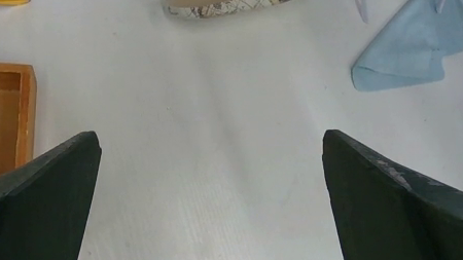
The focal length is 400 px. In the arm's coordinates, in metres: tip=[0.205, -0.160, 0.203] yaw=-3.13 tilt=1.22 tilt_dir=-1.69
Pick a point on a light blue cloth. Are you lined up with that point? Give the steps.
Light blue cloth: pixel (420, 27)
Going straight down, the gripper lands at: (133, 183)
Error right in the picture ≈ 0.328 m
Error up in the picture ≈ 0.186 m
Picture right, in the arm's axes = (cos(yaw), sin(yaw)) = (cos(-3.13), sin(-3.13)) = (-1.000, -0.012)
Picture up, in the arm's axes = (-sin(yaw), cos(yaw)) = (0.012, -1.000)
Move = error right · picture right + error up · picture up = 0.328 · (-1.000, -0.012) + 0.186 · (0.012, -1.000) = (-0.326, -0.190) m
New position = tip + move = (0.205, -0.160) + (-0.326, -0.190) = (-0.121, -0.350) m
Length of the move = √((-0.326)² + (-0.190)²) = 0.377 m
Lined up (within 0.02 m)? 0.377 ≥ 0.02, so no
